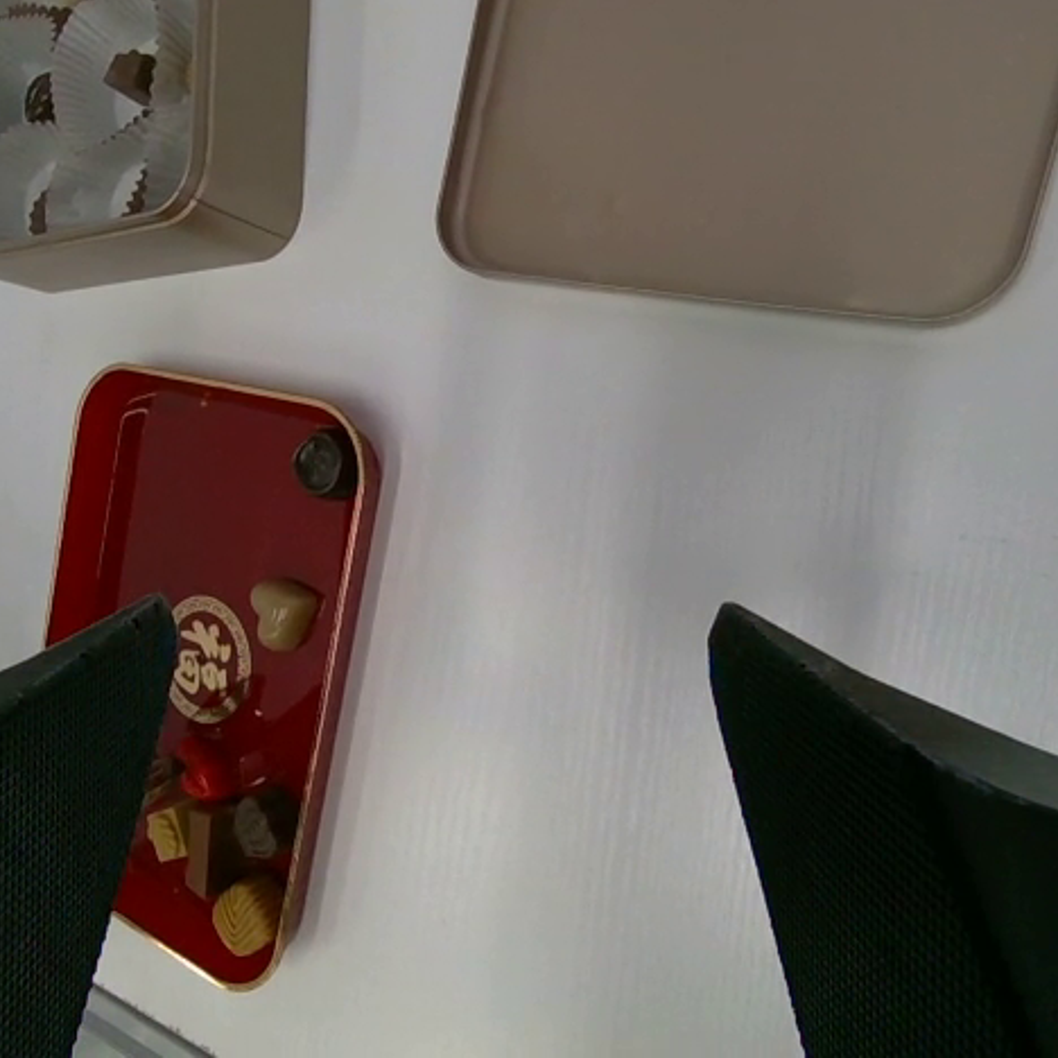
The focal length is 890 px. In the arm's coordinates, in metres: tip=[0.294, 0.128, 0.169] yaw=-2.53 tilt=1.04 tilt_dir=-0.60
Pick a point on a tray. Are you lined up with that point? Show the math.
Tray: pixel (821, 143)
Where the gripper would land, going straight down: (695, 598)
Error right in the image ≈ 0.042 m
Error up in the image ≈ 0.138 m
Image right, in the arm's axes = (cos(yaw), sin(yaw)) = (cos(-2.53), sin(-2.53)) = (-0.819, -0.574)
Image up, in the arm's axes = (-sin(yaw), cos(yaw)) = (0.574, -0.819)
Move = error right × image right + error up × image up = 0.042 × (-0.819, -0.574) + 0.138 × (0.574, -0.819) = (0.045, -0.137) m
New position = tip + move = (0.294, 0.128) + (0.045, -0.137) = (0.339, -0.009) m
Distance to move = √(0.045² + (-0.137)²) = 0.144 m
Lined up (within 0.02 m)? 0.144 ≥ 0.02, so no
